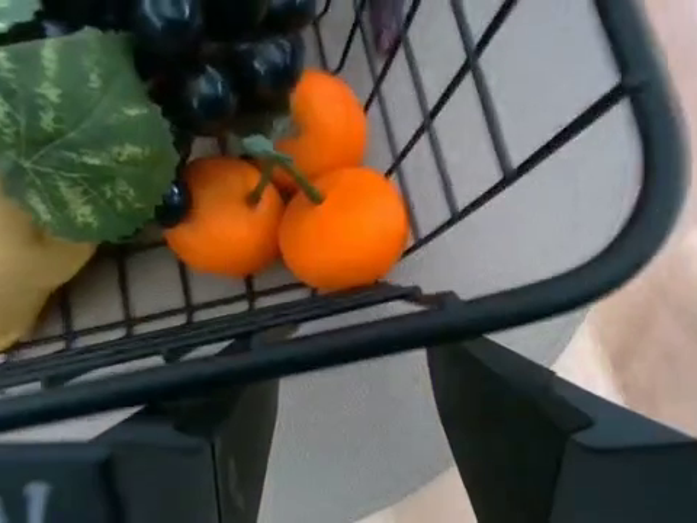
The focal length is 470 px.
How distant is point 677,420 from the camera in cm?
17.3

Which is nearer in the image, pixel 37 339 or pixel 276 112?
pixel 276 112

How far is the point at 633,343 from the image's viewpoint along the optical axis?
0.583 feet

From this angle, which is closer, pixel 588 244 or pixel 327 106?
pixel 327 106

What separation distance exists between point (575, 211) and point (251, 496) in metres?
0.163

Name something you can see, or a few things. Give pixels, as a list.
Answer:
- top rim wire [437, 314]

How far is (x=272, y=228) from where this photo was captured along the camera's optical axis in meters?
0.157

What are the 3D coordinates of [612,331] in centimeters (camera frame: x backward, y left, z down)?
(-17.8, -9.8, 2.6)

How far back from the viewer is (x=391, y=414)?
0.172 m

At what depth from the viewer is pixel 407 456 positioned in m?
0.171

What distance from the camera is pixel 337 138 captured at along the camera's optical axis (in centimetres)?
16.0

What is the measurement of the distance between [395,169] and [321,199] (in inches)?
2.08

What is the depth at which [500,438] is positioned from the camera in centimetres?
7.8

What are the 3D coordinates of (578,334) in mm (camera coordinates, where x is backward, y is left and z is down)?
(-178, -85, 27)

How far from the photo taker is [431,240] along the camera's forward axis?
18.4cm

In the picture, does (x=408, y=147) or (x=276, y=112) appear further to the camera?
(x=408, y=147)

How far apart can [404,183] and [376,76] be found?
1.89 inches
